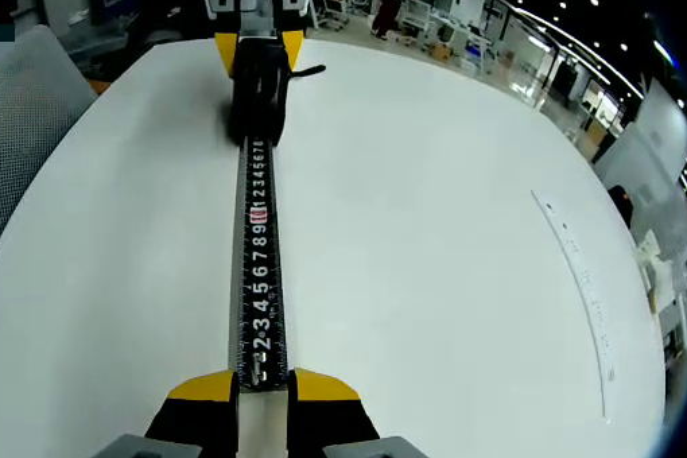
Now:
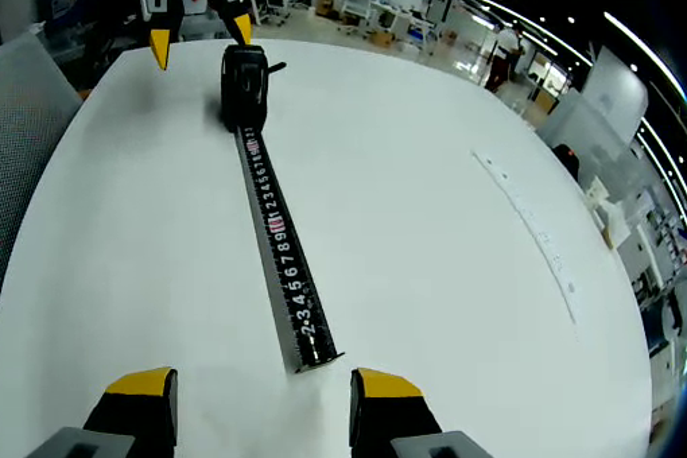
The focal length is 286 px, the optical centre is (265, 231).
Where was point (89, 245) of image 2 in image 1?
[55, 266]
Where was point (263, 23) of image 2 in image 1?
[321, 27]
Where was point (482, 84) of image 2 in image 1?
[537, 108]
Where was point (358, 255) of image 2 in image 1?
[365, 329]
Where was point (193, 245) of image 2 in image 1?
[156, 288]
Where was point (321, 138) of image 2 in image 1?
[350, 159]
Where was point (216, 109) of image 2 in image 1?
[227, 113]
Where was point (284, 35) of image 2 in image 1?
[342, 40]
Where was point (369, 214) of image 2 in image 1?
[393, 271]
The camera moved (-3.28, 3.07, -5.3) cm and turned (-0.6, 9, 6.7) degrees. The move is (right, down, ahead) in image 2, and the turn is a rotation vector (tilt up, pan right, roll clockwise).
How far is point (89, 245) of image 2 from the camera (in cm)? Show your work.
Same point in image 1: (55, 266)
Lens distortion: too large to triangulate
Depth ≈ 19.0 cm
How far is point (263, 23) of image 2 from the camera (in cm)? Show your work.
Same point in image 1: (321, 27)
Lens distortion: too large to triangulate
Depth ≈ 327.3 cm
